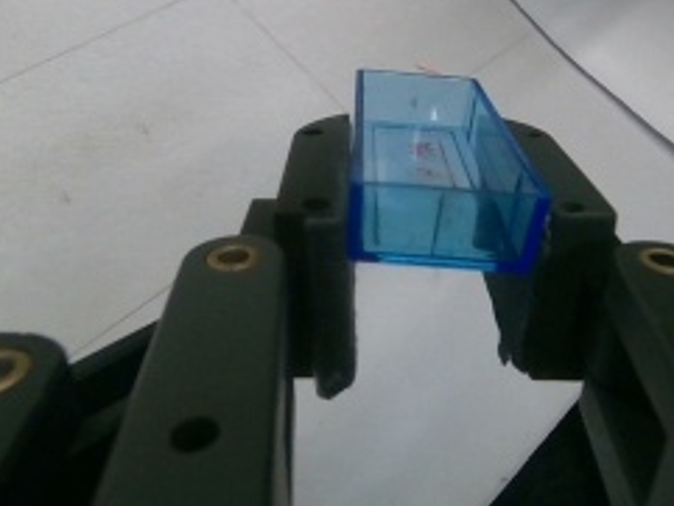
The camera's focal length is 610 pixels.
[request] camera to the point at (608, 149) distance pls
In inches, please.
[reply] Close to 9.0 in.
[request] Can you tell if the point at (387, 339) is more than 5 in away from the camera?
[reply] yep
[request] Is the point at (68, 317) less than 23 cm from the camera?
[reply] yep
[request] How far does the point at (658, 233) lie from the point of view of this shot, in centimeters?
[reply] Approximately 21.6 cm.
